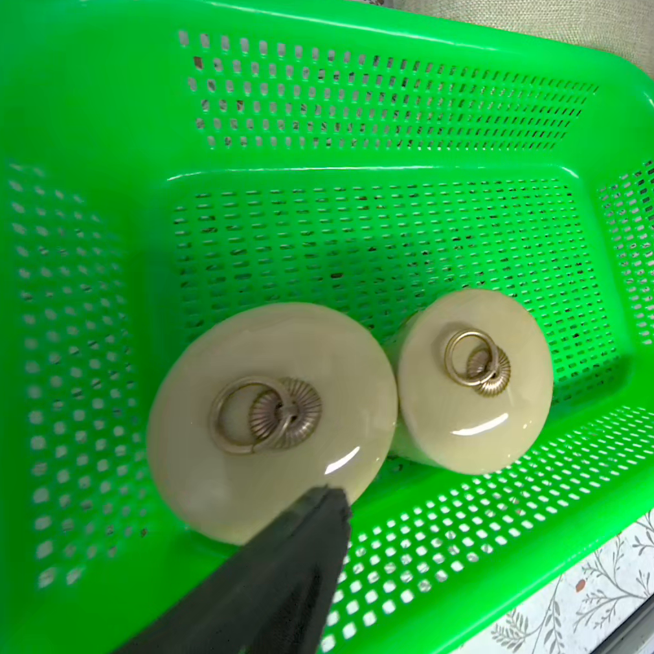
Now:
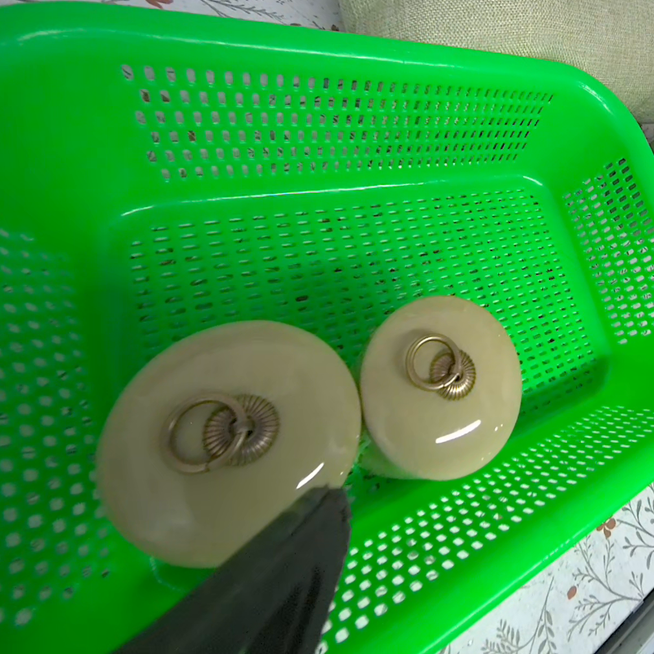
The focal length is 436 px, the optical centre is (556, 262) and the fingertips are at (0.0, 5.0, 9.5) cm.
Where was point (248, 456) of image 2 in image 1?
[291, 440]
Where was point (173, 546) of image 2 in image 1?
[209, 517]
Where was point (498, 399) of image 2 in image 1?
[530, 397]
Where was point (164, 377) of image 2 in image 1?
[212, 355]
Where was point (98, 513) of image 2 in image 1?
[140, 474]
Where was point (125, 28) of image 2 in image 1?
out of view
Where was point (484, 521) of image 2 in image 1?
[507, 515]
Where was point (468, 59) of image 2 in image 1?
[518, 44]
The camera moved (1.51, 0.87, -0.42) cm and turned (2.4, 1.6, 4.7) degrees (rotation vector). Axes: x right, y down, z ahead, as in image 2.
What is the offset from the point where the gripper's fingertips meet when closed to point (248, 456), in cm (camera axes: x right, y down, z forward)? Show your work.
Same point in image 1: (291, 440)
Lens distortion: small
Corrected for the turn = (291, 440) rotated by (-2.4, -1.6, -4.7) degrees = (286, 488)
Parallax in x = 286 - 248 = 38 px
Pixels from centre = 286 - 556 = -270 px
Depth = (focal length * move right - pixels from centre * move ahead) / parallax = (436 * 1.51 - (-270) * (-0.42)) / 38 = (658.36 - 113.4) / 38 = 544.96 / 38 = 14.3 cm
Right of the camera ≈ -10.1 cm
Down from the camera ≈ 6.0 cm
Offset = (right, down, depth) - fingertips = (-10.1, 6.0, 14.3) - (0.0, 5.0, 9.5) = (-10.1, 1.0, 4.8) cm
Between the fingers? no
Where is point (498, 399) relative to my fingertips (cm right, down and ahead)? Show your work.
Same point in image 1: (530, 397)
Lens distortion: small
Corrected for the turn = (530, 397) rotated by (-2.4, -1.6, -4.7) degrees = (529, 420)
Parallax in x = 529 - 498 = 31 px
Pixels from centre = 529 - 556 = -27 px
Depth = (focal length * move right - pixels from centre * move ahead) / parallax = (436 * 1.51 - (-27) * (-0.42)) / 31 = (658.36 - 11.34) / 31 = 647.02 / 31 = 20.9 cm
Right of the camera ≈ -2.7 cm
Down from the camera ≈ 6.2 cm
Offset = (right, down, depth) - fingertips = (-2.7, 6.2, 20.9) - (0.0, 5.0, 9.5) = (-2.7, 1.2, 11.4) cm
Between the fingers? no
